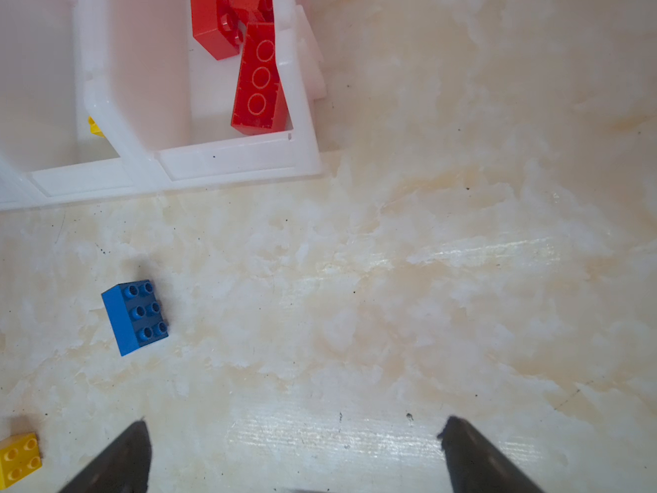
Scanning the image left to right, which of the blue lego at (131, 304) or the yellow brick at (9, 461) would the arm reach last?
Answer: The blue lego.
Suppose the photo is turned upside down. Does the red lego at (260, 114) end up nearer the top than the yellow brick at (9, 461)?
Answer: No.
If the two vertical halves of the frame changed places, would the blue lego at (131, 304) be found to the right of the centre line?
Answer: Yes.
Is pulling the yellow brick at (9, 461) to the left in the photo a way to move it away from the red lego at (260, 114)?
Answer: Yes.
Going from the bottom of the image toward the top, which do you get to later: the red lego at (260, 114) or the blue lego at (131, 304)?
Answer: The red lego.
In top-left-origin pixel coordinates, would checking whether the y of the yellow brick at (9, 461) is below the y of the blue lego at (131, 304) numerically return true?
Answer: No.
